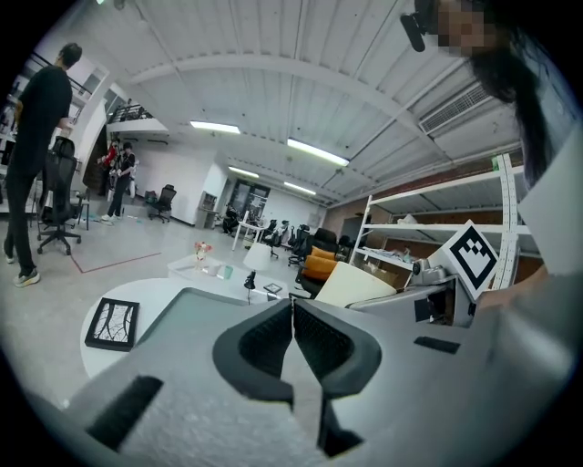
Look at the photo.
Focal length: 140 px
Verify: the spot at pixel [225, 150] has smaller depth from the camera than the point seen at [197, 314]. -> Nope.
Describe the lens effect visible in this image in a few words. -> Wide fisheye distortion with dark corners
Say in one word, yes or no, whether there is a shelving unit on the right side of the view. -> Yes
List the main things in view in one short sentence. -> There are black gripper fingers, a white round table, a framed black-and-white item, office chairs, white shelves, a black-and-white square marker, ceiling lights and several people.
